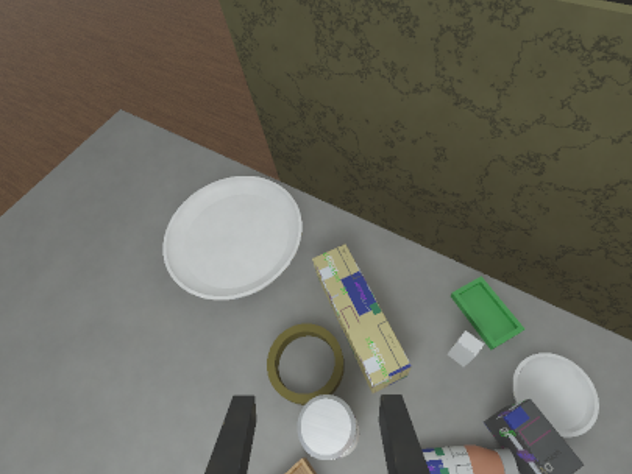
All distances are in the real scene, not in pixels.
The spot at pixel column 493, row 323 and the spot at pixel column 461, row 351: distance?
8.2 centimetres
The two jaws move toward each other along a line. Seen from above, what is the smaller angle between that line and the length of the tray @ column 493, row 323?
63°
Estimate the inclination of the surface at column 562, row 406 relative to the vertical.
90°
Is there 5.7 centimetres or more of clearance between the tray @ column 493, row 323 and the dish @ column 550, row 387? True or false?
false
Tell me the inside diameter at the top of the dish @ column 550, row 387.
8.2 centimetres
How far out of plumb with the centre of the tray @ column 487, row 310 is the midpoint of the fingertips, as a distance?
22.8 centimetres
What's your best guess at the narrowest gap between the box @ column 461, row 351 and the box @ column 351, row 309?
5.9 centimetres
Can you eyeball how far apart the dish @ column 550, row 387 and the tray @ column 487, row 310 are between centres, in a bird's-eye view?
11.4 centimetres
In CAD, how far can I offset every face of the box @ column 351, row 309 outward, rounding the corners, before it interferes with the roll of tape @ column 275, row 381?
1.3 centimetres
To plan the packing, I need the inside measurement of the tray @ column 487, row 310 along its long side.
7.1 centimetres
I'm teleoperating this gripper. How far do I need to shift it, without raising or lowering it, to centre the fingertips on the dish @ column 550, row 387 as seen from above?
23.2 centimetres
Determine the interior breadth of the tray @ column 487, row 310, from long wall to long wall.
3.6 centimetres
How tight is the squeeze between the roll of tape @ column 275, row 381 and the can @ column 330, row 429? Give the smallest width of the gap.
1.2 centimetres
